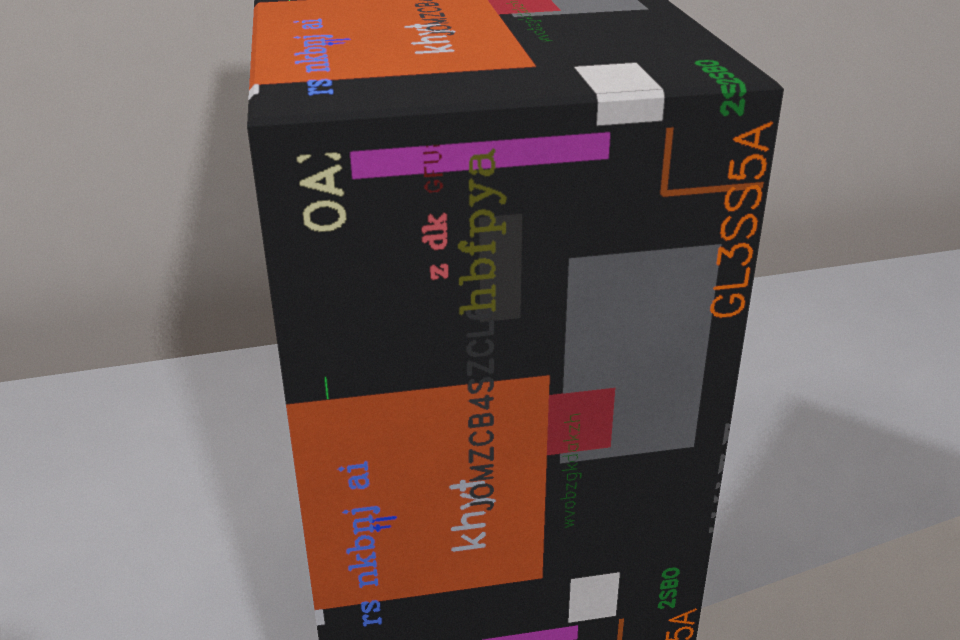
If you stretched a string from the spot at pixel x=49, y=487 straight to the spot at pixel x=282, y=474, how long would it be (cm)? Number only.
8.4

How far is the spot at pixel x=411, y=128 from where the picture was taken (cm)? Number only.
12.1

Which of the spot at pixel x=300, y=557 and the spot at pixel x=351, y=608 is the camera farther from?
spot at pixel x=300, y=557

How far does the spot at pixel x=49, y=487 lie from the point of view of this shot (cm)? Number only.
36.2

